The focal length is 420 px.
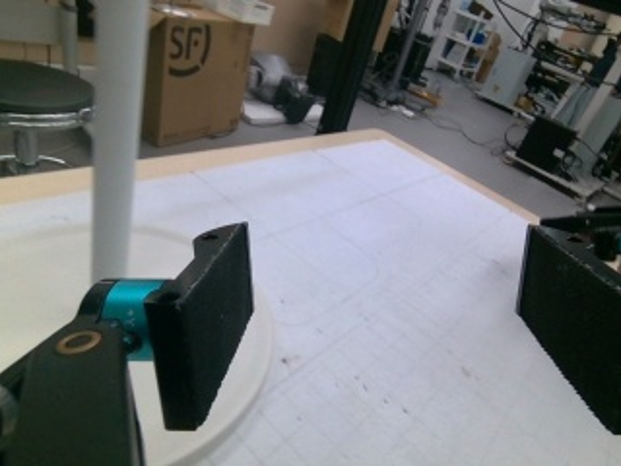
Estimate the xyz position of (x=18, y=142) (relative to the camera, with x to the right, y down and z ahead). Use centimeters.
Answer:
(-75.2, -23.4, 115.0)

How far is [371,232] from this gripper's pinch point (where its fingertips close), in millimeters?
359

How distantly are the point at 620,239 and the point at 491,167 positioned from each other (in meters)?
2.963

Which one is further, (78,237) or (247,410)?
(78,237)

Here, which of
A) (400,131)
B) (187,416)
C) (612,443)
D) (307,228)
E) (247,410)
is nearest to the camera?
(187,416)

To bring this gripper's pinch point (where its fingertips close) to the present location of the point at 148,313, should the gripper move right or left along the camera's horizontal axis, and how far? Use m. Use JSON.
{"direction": "left", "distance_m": 0.045}

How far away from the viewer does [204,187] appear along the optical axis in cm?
45.4

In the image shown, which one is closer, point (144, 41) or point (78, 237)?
point (144, 41)

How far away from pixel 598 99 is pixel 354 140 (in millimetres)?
3330

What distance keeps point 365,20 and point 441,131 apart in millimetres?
2430

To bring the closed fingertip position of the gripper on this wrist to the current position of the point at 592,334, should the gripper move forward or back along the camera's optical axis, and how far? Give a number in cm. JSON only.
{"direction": "back", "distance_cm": 4.0}

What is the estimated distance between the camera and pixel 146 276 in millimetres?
311

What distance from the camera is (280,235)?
41.6cm

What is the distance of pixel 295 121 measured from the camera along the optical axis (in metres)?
2.676

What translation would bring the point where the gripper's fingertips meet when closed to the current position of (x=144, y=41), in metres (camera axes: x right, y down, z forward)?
(-0.090, -0.089, 0.073)

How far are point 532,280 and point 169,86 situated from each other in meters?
1.904

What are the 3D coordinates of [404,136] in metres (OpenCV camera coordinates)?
(0.700, -0.711, 3.071)

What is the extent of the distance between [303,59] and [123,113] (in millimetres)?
3250

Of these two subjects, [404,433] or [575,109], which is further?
[575,109]

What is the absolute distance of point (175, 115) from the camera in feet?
6.194

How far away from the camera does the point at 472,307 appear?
1.315ft

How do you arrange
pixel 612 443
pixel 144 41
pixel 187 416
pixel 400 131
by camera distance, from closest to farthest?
pixel 187 416 < pixel 144 41 < pixel 612 443 < pixel 400 131

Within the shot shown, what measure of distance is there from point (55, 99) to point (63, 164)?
14.81 inches

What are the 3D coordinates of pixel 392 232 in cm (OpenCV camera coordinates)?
(9.6, -0.1, 48.1)

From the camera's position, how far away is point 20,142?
1.150m

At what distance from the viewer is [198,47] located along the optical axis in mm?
1813

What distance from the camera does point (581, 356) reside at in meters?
0.076
